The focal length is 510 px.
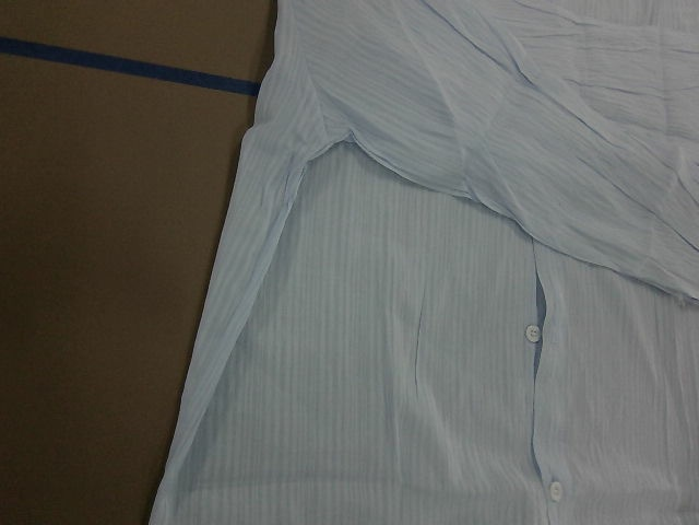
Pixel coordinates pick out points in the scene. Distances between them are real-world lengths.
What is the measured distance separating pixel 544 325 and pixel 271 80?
0.262m

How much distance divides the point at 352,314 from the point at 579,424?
0.194 metres

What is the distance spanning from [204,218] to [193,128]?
5.8 centimetres

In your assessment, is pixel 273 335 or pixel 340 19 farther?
pixel 340 19

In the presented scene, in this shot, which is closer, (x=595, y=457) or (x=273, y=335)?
(x=273, y=335)

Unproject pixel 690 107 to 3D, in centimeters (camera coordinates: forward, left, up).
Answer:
(46.2, -31.2, 14.4)

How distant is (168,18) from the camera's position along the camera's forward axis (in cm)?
32.8

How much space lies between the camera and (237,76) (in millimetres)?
337

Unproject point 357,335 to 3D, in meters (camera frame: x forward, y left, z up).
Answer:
(0.334, -0.005, -0.046)

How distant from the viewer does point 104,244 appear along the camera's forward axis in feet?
0.970

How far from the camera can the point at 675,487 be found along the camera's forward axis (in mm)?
395

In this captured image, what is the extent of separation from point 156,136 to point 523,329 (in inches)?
11.21

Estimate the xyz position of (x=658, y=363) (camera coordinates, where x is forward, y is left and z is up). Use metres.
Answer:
(0.409, -0.249, -0.079)

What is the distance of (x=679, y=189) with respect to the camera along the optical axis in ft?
1.445

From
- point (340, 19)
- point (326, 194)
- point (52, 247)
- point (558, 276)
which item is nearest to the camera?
point (52, 247)

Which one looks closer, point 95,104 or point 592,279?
point 95,104

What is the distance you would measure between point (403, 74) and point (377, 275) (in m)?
0.149

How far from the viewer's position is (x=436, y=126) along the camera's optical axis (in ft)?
1.213

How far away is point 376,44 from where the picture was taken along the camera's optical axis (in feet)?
1.219

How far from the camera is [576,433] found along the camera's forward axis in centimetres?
37.4

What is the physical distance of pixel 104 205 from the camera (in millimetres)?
299

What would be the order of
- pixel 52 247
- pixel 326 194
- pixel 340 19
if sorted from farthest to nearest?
1. pixel 340 19
2. pixel 326 194
3. pixel 52 247

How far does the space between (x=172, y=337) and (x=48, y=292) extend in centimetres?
7.1
